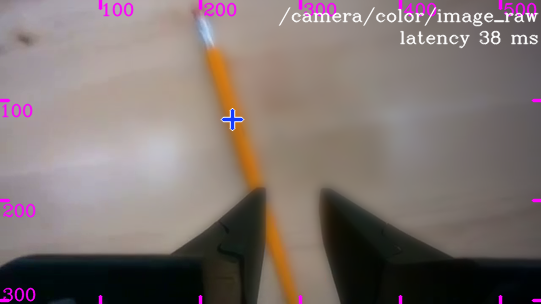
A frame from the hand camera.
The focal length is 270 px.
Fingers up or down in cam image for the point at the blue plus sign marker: up
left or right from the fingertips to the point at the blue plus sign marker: left
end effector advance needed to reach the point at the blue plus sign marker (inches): 2
